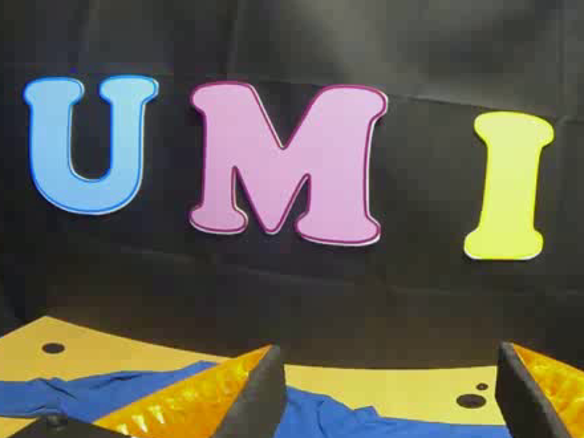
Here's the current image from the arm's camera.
how far away is the spot at (146,8) from the camera in this shot
Roughly 72.8cm

Could you work out the distance between the spot at (146,8) and the spot at (426,297)?
Roughly 84.7cm

What's the distance from my viewpoint to the spot at (384,12)?
Roughly 67.5cm

What's the depth to the spot at (439,55)?
Roughly 67.1cm

Could you estimate how far the spot at (335,324) is from the camera?
Roughly 80.9cm

Estimate depth: the spot at (405,352).
Roughly 80.2cm

Compute the depth of the spot at (88,71) in camera coordinates.
Roughly 75.9cm

